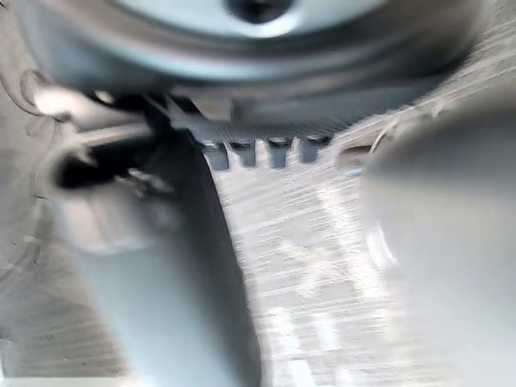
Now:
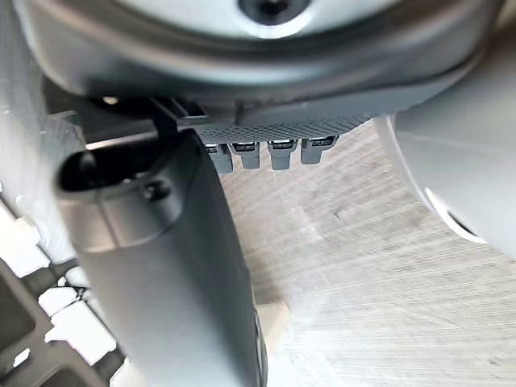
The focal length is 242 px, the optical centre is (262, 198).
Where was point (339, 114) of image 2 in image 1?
on the gripper
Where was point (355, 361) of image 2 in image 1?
out of view
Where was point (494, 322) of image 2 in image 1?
out of view
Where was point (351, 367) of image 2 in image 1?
out of view
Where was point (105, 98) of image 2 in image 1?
on the gripper
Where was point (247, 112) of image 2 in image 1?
on the gripper
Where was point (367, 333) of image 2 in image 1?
out of view
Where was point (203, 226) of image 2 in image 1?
on the gripper
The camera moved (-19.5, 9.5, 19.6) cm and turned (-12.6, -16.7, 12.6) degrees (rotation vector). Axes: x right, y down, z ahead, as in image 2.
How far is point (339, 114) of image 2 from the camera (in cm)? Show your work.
Same point in image 1: it moves with the camera, so can't triangulate
Estimated depth ≈ 6.3 cm
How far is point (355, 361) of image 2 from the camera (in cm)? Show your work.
Same point in image 1: out of view, so can't triangulate
Estimated depth ≈ 102.2 cm
